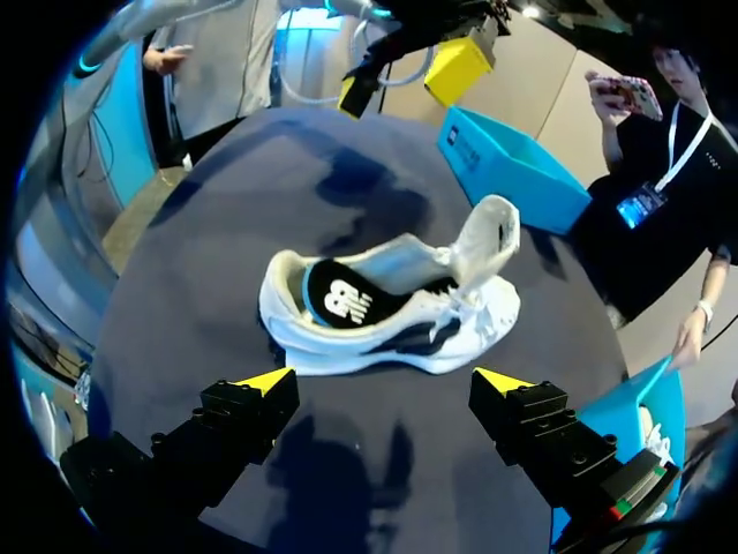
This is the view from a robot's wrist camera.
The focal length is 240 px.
Question: Given the point at (457, 118) and the point at (479, 481), return the one closer to the camera. Use a full sentence.
Answer: Checking the point at (457, 118) against the point at (479, 481), the one with less depth is the point at (479, 481).

Question: Given the point at (384, 129) and the point at (189, 206), return the one closer to the camera. Use a full sentence.
Answer: Checking the point at (384, 129) against the point at (189, 206), the one with less depth is the point at (189, 206).

Question: Given the point at (385, 330) and the point at (268, 122), return the one closer to the camera. Use a full sentence.
Answer: Checking the point at (385, 330) against the point at (268, 122), the one with less depth is the point at (385, 330).

Question: Between the point at (385, 330) and the point at (319, 354), how far is it? Use a full sentence.
Answer: Going straight from the point at (319, 354) to the point at (385, 330) covers 7.3 centimeters.

